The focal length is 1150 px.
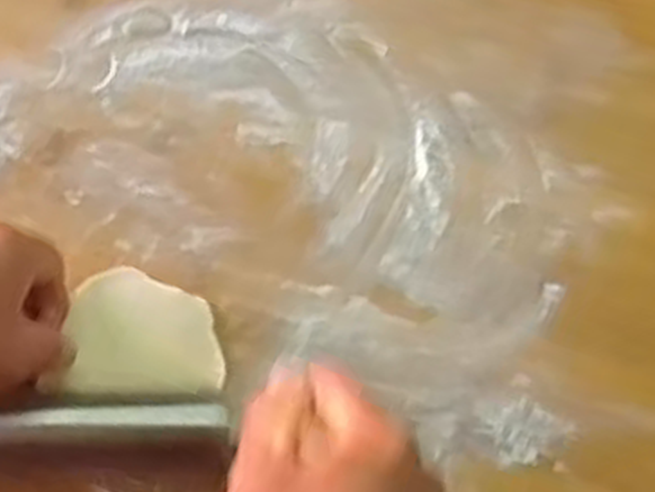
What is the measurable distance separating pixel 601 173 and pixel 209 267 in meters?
0.21

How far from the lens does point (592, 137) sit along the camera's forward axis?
61.9 cm

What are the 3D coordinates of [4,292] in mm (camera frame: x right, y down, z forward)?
(-133, 19, 459)

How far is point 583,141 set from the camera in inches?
24.30

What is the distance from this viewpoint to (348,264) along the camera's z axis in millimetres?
583

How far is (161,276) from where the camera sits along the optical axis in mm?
566

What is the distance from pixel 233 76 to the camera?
0.60 meters

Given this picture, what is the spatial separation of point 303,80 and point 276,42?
2.6 cm

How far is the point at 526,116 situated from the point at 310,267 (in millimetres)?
140

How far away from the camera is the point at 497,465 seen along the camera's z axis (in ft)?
1.85

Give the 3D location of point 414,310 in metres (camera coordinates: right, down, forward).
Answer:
(0.042, 0.032, 0.581)

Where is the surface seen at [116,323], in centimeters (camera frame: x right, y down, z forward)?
(-10.3, 3.7, 54.5)

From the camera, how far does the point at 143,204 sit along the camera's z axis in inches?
22.67

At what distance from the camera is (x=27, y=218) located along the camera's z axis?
1.845 feet

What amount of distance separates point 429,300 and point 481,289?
2.7 centimetres

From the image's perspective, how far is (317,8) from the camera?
2.027 ft
